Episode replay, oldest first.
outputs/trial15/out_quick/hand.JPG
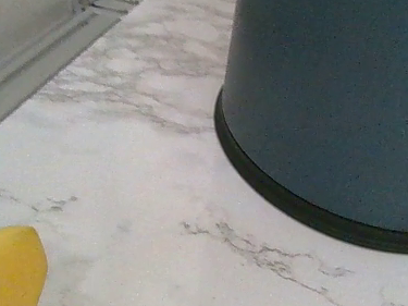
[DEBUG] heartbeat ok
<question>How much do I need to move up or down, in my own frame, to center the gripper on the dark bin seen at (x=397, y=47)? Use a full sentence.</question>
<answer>To bring the jaws onto the dark bin seen at (x=397, y=47) vertically in the wrist view, the gripper should travel 1.0 cm up.</answer>
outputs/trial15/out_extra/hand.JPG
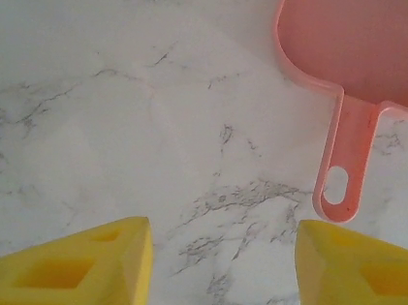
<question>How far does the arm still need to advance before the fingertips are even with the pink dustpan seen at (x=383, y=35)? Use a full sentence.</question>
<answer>Depth-wise, along the approach, the pink dustpan seen at (x=383, y=35) lies in front of the fingers by 20.2 cm.</answer>
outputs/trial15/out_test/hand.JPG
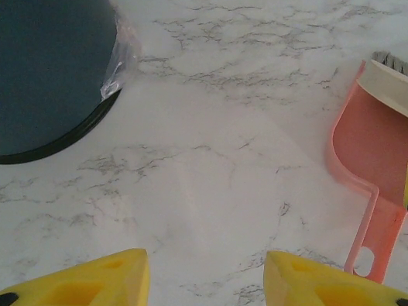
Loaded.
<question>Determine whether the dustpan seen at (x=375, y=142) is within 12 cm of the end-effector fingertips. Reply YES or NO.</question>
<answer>NO</answer>
